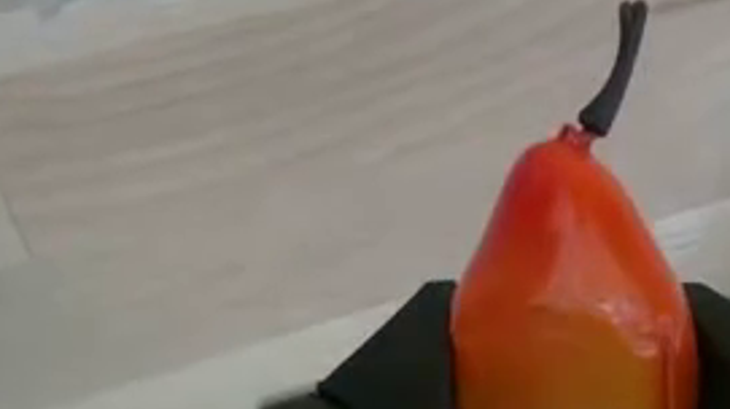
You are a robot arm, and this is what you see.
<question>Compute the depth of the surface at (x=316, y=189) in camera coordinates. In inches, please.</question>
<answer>about 9.2in</answer>
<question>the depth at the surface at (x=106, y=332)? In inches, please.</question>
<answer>about 9.6in</answer>
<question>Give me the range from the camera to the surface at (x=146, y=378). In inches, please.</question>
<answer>about 10.0in</answer>
